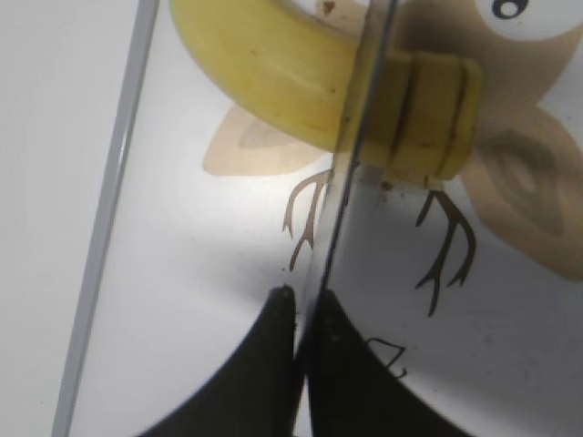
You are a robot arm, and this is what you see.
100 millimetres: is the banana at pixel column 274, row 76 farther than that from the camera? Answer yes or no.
Yes
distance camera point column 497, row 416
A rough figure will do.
Approx. 161 millimetres
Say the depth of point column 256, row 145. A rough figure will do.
Approx. 161 millimetres
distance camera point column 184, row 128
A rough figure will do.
Approx. 166 millimetres
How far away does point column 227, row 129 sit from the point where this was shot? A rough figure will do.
Approx. 163 millimetres
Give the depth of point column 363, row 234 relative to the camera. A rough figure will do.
Approx. 159 millimetres
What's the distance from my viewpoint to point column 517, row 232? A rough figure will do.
Approx. 151 millimetres
